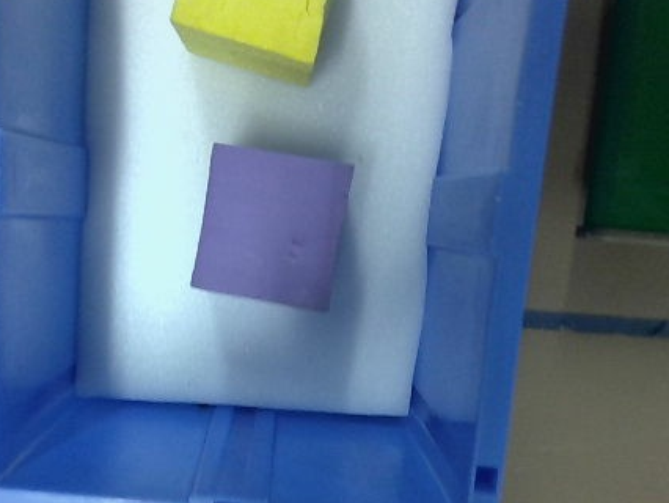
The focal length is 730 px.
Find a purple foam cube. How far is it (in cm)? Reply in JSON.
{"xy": [275, 227], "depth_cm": 29.2}
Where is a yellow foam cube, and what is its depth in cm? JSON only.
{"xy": [248, 22], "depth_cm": 27.8}
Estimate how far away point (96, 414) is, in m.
0.356
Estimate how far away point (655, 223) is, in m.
0.309
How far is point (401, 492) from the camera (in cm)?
29.0
